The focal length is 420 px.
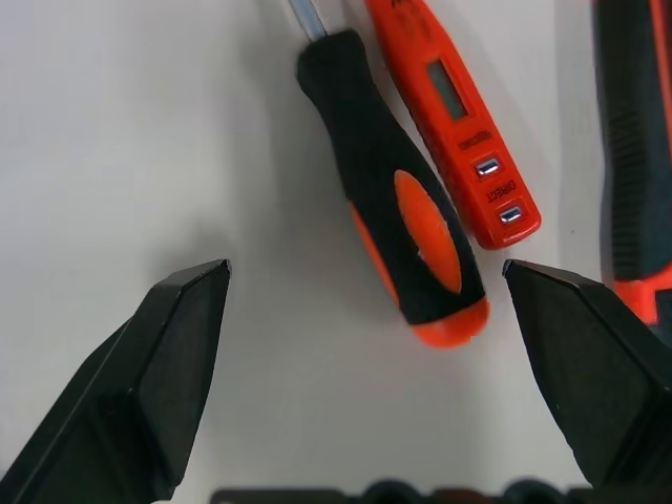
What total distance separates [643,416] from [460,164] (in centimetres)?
7.5

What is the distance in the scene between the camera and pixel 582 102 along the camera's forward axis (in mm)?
137

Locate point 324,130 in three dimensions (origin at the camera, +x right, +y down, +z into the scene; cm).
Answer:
(-0.5, -3.8, 12.8)

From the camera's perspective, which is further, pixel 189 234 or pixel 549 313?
pixel 189 234

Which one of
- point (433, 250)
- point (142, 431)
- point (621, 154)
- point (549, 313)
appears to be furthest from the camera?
point (621, 154)

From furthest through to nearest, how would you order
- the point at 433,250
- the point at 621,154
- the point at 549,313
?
the point at 621,154, the point at 433,250, the point at 549,313

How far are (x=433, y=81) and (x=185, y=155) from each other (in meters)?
0.07

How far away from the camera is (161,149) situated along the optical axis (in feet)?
0.40

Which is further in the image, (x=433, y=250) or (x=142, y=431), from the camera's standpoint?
(x=433, y=250)

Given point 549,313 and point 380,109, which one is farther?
point 380,109

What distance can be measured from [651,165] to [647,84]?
0.03 meters

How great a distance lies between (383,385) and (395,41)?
0.333 feet

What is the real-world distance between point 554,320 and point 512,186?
0.05 meters

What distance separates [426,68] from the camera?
117 millimetres

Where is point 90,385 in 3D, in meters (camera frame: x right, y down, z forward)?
(-0.037, 0.020, 0.060)

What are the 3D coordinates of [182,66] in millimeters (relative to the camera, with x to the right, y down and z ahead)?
(-48, -56, 123)

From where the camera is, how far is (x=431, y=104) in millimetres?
117

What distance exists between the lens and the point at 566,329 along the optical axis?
0.08 m

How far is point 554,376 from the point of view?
0.08 meters

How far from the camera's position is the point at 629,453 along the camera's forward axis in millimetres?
64

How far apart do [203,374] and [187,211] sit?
0.06 m

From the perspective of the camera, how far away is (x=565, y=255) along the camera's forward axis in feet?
0.44

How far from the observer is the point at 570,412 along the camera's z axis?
78 millimetres
